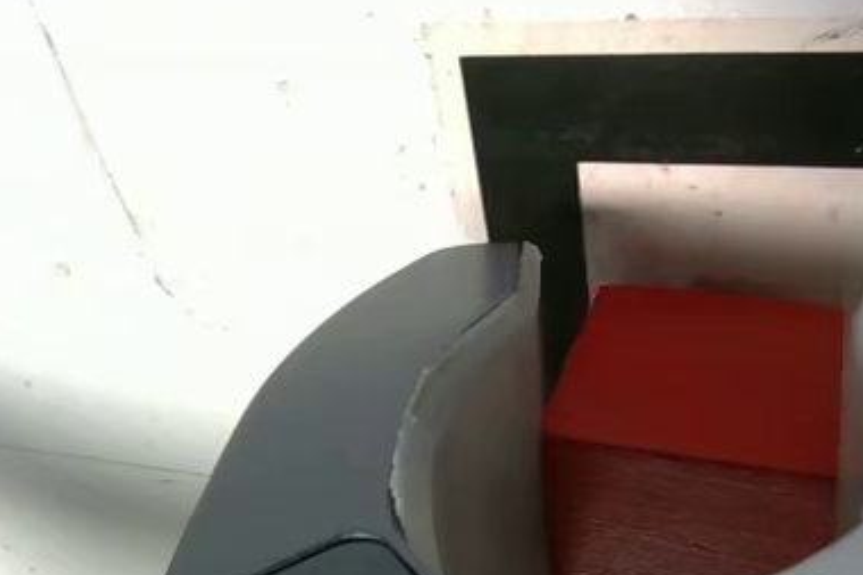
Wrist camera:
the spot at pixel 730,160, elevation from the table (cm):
0
